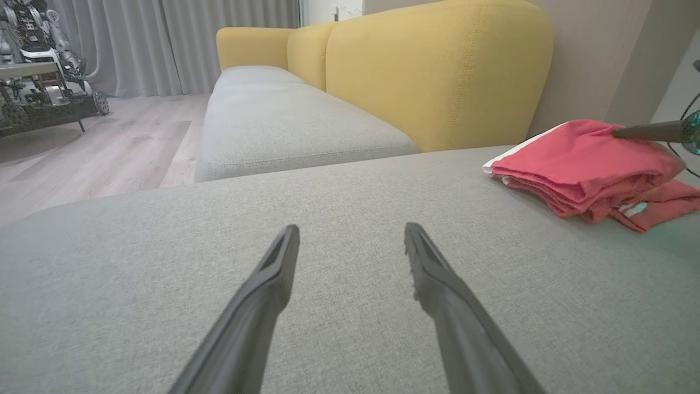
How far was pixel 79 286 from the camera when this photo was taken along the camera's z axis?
214 mm

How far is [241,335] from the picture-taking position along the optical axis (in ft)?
0.20

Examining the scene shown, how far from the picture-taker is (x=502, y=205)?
13.09 inches

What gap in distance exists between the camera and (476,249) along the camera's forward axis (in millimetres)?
262

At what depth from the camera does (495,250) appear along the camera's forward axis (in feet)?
0.87

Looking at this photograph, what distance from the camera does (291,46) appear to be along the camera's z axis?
2.31m

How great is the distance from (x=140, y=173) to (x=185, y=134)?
0.65m

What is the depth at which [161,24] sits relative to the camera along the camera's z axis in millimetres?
2832

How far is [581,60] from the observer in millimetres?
638

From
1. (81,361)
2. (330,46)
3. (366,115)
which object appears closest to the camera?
(81,361)

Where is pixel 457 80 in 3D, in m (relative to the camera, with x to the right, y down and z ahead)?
(0.257, -0.308, 0.635)

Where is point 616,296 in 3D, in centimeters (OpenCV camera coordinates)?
(23.8, 7.9, 22.8)

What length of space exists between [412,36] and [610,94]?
0.51 m

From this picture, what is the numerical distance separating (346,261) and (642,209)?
37.5 cm

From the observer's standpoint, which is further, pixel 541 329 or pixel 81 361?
pixel 541 329

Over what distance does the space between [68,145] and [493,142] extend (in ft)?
7.72

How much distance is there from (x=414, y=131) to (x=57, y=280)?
785 millimetres

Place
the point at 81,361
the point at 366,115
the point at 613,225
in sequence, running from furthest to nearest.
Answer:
1. the point at 366,115
2. the point at 613,225
3. the point at 81,361

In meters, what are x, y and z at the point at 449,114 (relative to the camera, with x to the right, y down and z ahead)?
(0.254, -0.242, 0.679)

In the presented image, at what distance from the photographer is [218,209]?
12.47 inches

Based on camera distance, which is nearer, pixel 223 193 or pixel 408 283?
pixel 408 283

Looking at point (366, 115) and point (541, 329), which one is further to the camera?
point (366, 115)
